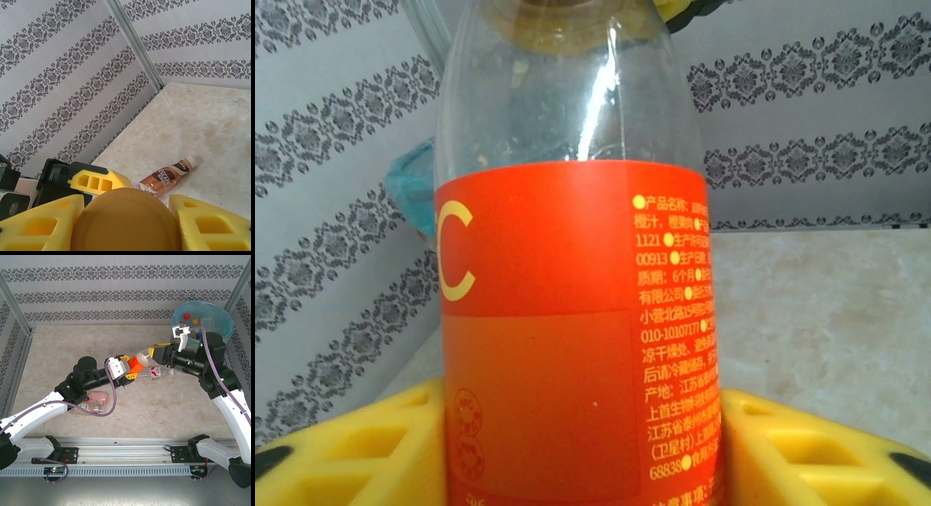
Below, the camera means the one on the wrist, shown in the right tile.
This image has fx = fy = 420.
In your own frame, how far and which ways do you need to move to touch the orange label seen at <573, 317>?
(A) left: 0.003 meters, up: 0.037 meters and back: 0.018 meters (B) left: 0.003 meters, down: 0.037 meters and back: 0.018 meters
(A) left: 0.003 meters, up: 0.037 meters and back: 0.018 meters

